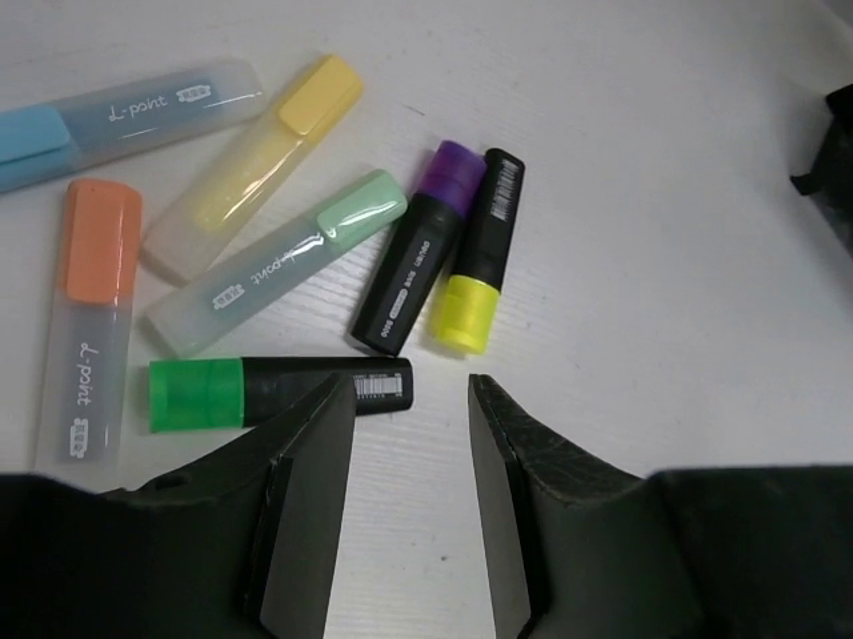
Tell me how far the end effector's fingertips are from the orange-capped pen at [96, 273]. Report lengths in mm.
118 mm.
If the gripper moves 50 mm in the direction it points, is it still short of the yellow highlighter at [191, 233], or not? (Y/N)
Y.
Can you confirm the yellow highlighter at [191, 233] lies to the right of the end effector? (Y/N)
N.
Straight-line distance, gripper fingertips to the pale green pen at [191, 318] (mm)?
98 mm.
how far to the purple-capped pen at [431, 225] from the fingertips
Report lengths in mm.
108 mm.
